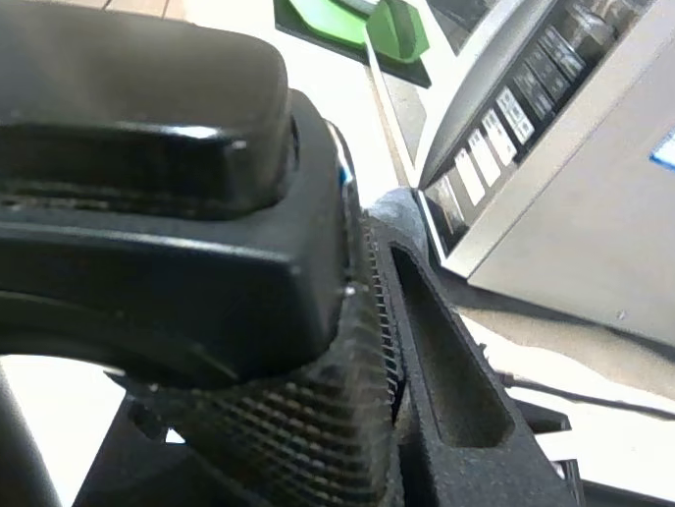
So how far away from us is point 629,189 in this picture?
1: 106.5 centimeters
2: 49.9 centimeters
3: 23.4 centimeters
2
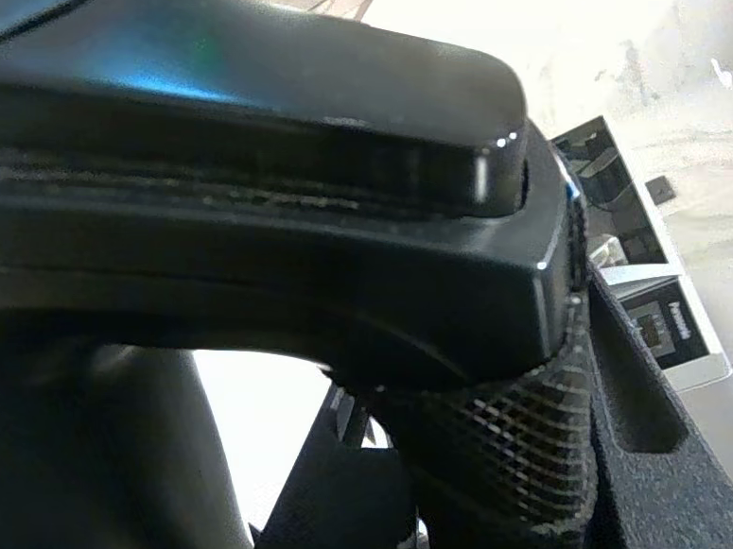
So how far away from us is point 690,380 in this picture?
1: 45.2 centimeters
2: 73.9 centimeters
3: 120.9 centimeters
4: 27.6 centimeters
1
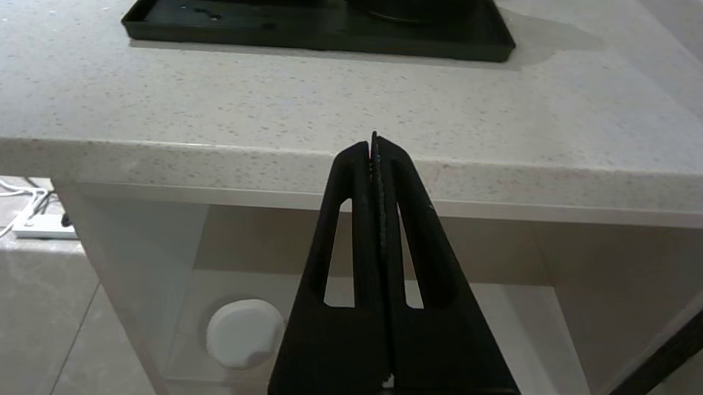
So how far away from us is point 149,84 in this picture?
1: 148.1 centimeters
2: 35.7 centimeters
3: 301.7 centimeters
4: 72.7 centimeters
2
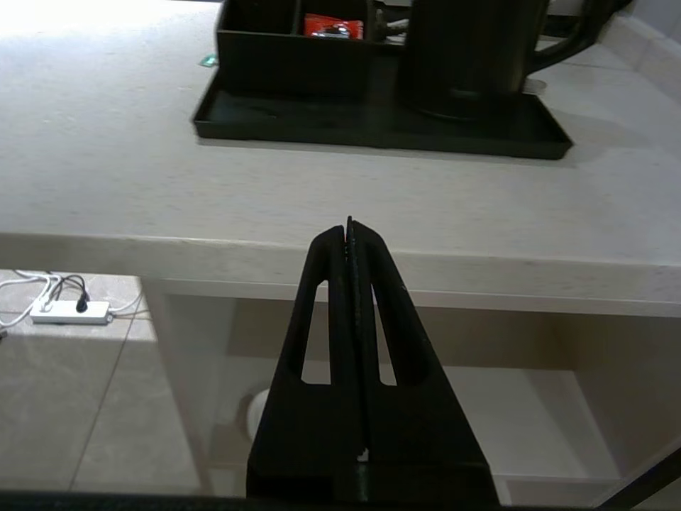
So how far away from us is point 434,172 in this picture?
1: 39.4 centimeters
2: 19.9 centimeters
1
